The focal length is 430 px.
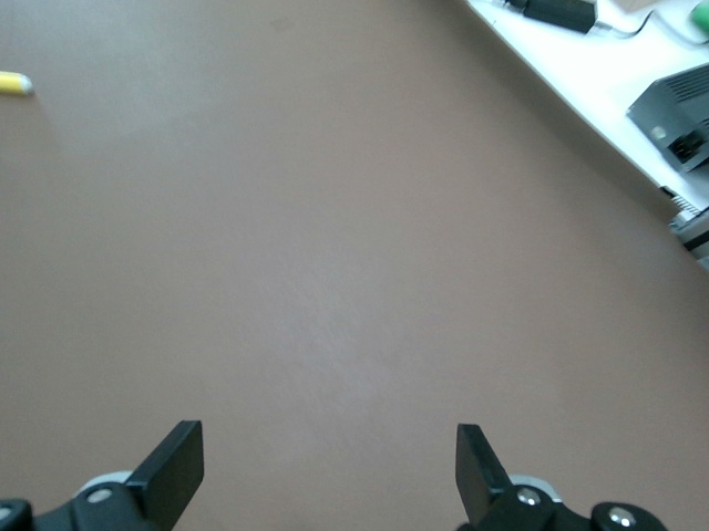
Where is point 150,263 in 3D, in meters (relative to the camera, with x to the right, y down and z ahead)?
(-0.190, -0.006, 0.391)

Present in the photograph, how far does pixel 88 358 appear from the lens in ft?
1.145

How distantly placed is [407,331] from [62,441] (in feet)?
0.947

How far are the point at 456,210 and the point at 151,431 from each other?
1.162 feet

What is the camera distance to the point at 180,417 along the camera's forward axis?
1.115 ft

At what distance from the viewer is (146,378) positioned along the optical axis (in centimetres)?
34.9

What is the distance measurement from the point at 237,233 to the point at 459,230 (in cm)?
22.6

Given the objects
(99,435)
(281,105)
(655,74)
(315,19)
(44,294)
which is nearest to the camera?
(99,435)

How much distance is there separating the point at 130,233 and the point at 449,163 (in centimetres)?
34.2

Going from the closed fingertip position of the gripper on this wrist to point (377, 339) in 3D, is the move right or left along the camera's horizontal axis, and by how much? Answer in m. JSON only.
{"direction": "right", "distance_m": 0.028}

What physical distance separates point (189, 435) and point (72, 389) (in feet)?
0.875

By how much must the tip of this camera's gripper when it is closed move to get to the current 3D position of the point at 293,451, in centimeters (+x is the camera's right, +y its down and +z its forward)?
(-4.1, 8.3, 17.7)

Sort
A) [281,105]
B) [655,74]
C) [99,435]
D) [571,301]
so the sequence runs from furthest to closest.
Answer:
[655,74]
[281,105]
[571,301]
[99,435]

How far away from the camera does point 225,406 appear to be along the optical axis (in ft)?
1.143

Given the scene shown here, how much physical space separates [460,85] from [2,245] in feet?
1.715

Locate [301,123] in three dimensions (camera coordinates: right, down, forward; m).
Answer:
(-0.064, -0.167, 0.486)

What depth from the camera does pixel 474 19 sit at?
0.606 m

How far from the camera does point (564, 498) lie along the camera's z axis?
35.2 centimetres

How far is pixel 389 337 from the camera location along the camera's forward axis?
15.44 inches

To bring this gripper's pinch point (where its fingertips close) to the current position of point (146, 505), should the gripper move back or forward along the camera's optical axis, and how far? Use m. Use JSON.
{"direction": "back", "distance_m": 0.052}

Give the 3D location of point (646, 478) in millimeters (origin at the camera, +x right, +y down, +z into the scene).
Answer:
(250, 181, 369)

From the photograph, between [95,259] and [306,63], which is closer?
[95,259]

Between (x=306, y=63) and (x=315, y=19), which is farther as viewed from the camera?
(x=315, y=19)

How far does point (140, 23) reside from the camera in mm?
518

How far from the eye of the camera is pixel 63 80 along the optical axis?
0.466 metres

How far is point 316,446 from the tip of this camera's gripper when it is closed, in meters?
0.199

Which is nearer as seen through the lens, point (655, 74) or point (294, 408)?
point (294, 408)
